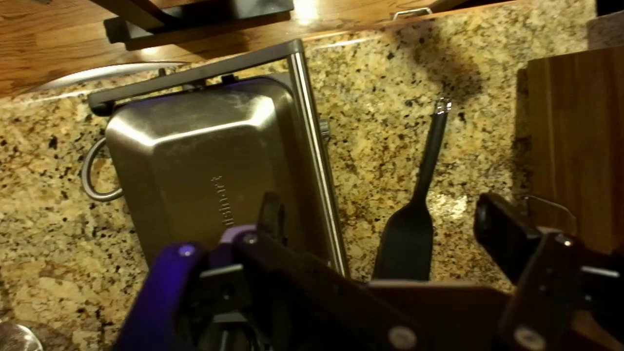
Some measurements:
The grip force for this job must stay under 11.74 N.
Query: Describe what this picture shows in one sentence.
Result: A gripper is above a stone countertop holding a silver Cuisinart appliance, a black spatula and a wooden board.
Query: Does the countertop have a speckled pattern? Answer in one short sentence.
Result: Yes, the countertop is speckled.
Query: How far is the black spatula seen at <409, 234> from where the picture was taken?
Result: 609 millimetres
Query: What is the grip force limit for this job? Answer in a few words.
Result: 11.74 N
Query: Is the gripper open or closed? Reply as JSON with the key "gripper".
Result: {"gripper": "open"}
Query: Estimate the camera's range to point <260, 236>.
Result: 117 millimetres
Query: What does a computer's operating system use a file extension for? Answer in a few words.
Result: Identifying the file type
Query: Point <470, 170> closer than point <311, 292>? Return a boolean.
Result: false
